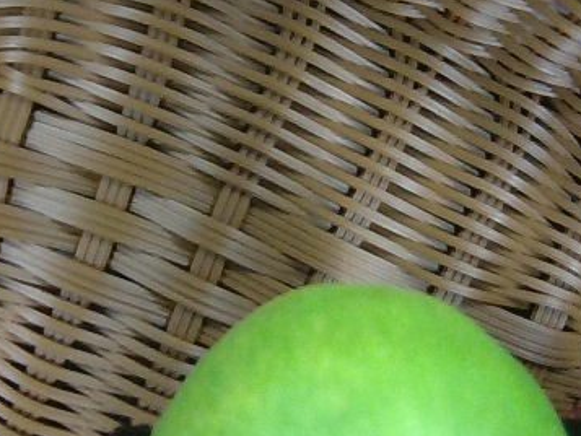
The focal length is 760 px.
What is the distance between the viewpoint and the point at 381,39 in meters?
0.213

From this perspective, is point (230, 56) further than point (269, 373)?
Yes

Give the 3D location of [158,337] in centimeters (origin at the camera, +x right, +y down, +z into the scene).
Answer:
(-3.7, 3.3, 21.5)

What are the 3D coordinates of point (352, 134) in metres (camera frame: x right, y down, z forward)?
(0.017, -0.024, 0.213)

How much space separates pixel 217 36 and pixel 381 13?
0.047 m

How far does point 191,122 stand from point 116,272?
0.047 m

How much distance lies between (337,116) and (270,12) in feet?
0.113

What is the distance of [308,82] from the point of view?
210 mm

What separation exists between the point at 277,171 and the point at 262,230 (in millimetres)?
17

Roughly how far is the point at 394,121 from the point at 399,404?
0.361ft

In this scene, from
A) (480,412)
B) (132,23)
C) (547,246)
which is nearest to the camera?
(480,412)

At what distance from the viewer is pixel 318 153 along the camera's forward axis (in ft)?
0.699

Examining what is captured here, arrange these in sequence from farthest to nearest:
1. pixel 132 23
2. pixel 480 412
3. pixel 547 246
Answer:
1. pixel 547 246
2. pixel 132 23
3. pixel 480 412

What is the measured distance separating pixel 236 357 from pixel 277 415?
0.054 ft

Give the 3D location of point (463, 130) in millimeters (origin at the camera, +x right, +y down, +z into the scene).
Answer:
(50, -25, 219)

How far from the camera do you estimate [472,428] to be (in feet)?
0.401

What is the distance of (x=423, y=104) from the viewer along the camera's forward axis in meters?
0.215

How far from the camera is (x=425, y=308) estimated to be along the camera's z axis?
0.475 feet

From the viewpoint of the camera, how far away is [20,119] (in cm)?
20.2

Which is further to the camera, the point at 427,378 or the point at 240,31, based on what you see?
the point at 240,31

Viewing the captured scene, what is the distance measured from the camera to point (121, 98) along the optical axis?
204mm

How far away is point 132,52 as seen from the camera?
0.202 meters

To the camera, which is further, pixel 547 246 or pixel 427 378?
pixel 547 246
